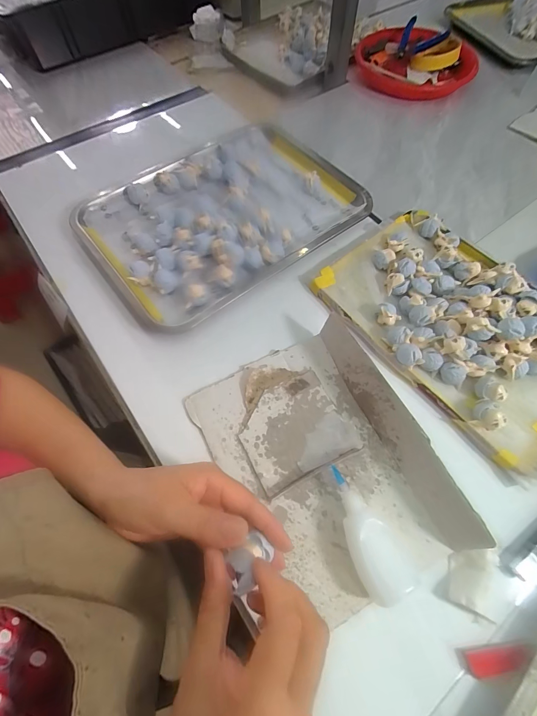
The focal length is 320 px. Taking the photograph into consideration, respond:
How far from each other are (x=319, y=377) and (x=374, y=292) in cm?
14.6

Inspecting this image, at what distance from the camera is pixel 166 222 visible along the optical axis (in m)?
0.419

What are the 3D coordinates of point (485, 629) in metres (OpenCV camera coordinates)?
(0.173, 0.216, 0.255)

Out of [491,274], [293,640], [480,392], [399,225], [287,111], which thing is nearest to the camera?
[293,640]

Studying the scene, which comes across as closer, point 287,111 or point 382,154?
point 382,154

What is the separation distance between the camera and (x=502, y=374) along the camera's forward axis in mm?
341

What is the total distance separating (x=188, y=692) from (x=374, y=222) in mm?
500

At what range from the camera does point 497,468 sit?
12.12 inches

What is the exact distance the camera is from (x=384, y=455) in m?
0.310

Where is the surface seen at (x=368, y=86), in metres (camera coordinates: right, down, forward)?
(0.195, -0.529, 0.625)

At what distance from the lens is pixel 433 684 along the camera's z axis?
0.808 ft

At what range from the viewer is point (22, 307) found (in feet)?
4.917

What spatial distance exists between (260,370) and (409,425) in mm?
154

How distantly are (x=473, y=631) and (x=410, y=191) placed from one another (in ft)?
1.743

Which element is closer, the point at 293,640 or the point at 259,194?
the point at 293,640

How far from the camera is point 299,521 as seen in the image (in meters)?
0.287

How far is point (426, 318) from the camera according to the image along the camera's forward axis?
348mm

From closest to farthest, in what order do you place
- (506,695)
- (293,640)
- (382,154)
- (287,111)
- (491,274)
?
(293,640), (506,695), (491,274), (382,154), (287,111)

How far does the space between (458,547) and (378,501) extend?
6.9 cm

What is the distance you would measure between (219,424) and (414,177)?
19.01 inches

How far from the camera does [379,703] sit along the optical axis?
244 millimetres

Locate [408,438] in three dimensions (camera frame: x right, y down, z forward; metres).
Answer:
(0.125, 0.072, 0.287)
